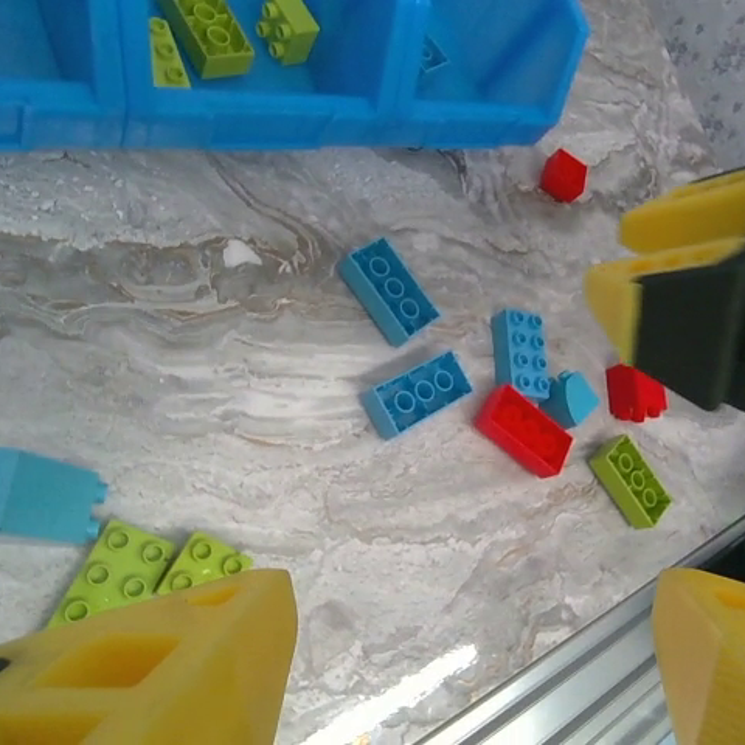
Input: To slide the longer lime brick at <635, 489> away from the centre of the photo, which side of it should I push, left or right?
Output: left
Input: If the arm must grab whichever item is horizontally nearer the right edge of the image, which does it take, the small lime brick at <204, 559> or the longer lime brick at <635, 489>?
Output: the longer lime brick
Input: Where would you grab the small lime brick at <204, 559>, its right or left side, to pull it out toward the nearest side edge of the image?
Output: left
